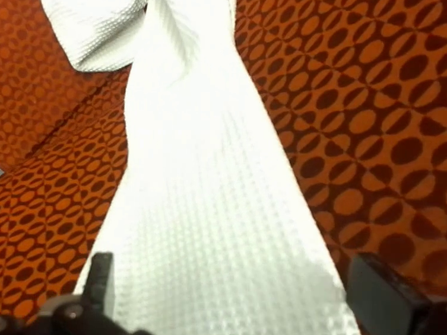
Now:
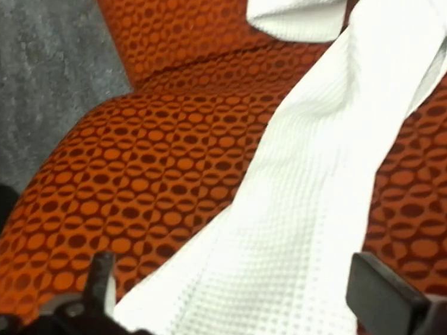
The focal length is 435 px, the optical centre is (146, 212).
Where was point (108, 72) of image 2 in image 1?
out of view
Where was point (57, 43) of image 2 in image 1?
out of view
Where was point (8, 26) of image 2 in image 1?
out of view
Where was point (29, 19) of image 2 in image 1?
out of view
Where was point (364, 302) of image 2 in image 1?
on the gripper
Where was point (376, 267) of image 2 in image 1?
on the gripper
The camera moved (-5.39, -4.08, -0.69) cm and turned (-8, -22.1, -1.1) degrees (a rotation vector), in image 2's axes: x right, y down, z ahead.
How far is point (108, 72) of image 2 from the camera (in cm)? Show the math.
In image 1: out of view, so can't triangulate
Depth ≈ 116.0 cm
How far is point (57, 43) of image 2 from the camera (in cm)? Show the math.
In image 1: out of view, so can't triangulate
Depth ≈ 115.8 cm
